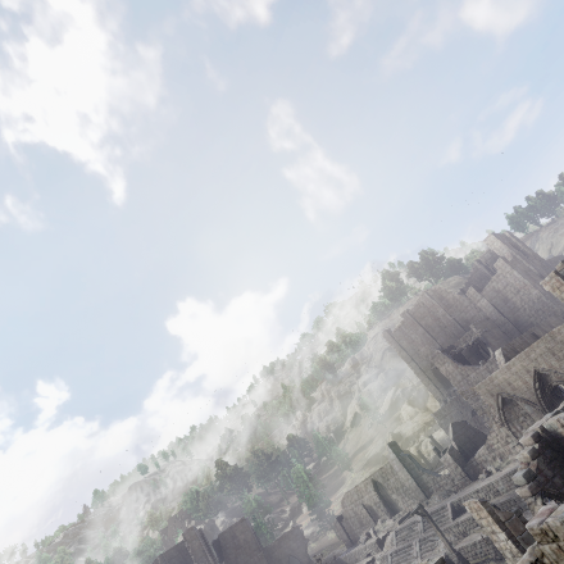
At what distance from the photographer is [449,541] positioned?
32.7 meters

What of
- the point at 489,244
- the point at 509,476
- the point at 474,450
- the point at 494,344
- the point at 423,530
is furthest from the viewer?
the point at 489,244

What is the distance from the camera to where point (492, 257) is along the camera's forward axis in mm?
61857

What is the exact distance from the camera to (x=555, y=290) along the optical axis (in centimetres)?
2837

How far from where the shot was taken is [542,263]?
57.2 metres

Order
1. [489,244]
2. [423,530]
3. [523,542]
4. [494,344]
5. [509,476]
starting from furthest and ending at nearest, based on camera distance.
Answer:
[489,244], [494,344], [423,530], [509,476], [523,542]

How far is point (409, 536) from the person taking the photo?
3779cm

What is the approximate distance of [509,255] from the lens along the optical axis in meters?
55.0

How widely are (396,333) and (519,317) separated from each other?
17.1 metres

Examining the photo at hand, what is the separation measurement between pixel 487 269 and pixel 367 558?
1630 inches

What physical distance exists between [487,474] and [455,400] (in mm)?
20540

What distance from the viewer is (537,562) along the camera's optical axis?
10404 mm

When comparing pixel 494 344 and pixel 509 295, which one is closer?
pixel 494 344

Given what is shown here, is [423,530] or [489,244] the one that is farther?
[489,244]

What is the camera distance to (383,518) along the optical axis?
149 ft

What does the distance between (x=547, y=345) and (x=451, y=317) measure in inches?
1072

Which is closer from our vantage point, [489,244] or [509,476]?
[509,476]

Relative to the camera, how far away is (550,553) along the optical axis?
9.95 meters

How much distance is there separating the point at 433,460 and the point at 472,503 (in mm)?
50791

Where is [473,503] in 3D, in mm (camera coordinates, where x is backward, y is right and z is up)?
(-18865, 8426, -9878)

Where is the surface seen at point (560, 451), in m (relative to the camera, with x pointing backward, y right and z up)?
(-20.66, 13.22, -8.17)

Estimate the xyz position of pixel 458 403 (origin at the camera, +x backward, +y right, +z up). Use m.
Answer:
(-54.55, 22.37, -15.69)

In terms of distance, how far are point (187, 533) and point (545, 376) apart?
1579 inches
